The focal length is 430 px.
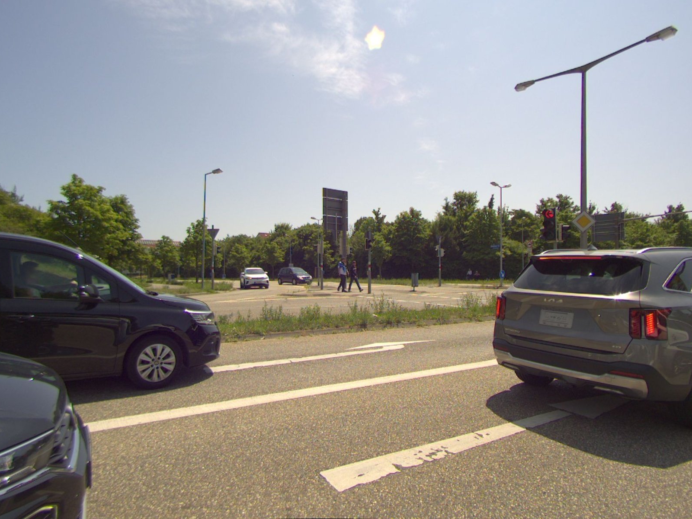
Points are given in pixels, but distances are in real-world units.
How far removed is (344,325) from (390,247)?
52320 mm

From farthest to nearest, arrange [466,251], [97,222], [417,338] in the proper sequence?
1. [466,251]
2. [97,222]
3. [417,338]

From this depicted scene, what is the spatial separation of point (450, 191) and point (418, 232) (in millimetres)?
13101

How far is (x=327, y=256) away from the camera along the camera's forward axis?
66105mm

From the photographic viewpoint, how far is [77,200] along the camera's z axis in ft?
86.2

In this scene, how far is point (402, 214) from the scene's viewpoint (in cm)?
6282

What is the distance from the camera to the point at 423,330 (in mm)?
9659

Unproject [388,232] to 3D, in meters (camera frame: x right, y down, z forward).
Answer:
(6.51, -4.02, 65.90)

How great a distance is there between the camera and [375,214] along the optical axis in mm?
72530

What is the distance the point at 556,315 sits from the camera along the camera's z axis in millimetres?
4489

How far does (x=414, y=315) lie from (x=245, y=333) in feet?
15.3

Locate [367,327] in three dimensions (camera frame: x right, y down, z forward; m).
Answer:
(0.48, 1.50, 9.80)

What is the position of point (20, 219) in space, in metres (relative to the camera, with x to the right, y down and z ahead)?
(-24.22, -2.89, 30.43)

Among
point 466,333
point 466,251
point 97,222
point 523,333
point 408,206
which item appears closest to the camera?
point 523,333

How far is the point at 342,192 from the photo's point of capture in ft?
98.9

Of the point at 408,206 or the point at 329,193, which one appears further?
the point at 408,206

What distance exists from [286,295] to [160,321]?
13811 mm

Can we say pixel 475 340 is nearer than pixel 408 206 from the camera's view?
Yes

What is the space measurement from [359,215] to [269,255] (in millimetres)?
18478

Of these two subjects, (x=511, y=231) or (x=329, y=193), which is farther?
(x=511, y=231)

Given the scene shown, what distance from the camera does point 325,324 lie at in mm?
9519

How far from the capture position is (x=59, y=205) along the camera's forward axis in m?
26.2

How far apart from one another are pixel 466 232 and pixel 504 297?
193ft
